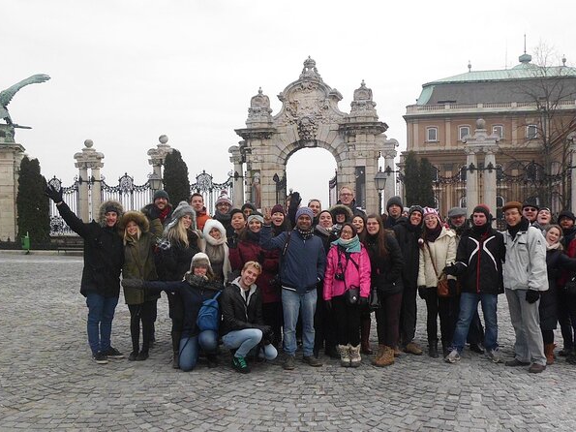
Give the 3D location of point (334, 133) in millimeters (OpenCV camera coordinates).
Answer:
(1872, -3330, 21409)

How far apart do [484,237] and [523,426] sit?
8.60 ft

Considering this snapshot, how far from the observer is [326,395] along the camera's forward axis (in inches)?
218

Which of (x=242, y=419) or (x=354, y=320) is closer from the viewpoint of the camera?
(x=242, y=419)

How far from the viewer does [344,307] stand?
22.0 feet

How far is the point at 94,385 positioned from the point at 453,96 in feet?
191

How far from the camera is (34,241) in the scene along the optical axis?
2575 cm

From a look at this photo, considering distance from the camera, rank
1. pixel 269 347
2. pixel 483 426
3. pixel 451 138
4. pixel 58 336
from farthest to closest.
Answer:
pixel 451 138, pixel 58 336, pixel 269 347, pixel 483 426

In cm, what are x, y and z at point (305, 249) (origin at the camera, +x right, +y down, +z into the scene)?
(21, 41, 654)

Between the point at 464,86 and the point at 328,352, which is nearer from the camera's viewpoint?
the point at 328,352

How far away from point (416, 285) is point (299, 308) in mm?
1617

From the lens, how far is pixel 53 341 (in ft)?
25.9

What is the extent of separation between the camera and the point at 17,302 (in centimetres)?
1121

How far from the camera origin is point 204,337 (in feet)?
21.0

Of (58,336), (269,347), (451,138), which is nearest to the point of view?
(269,347)

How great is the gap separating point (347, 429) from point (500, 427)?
1369mm

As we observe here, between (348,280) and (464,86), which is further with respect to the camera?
(464,86)

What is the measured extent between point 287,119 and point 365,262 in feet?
51.6

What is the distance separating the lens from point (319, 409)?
5.16 meters

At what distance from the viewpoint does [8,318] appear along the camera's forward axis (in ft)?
31.4

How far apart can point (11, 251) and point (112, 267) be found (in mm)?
21094

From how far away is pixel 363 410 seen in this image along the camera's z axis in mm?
5122

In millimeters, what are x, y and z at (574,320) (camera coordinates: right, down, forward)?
(3678, 1335, 6780)
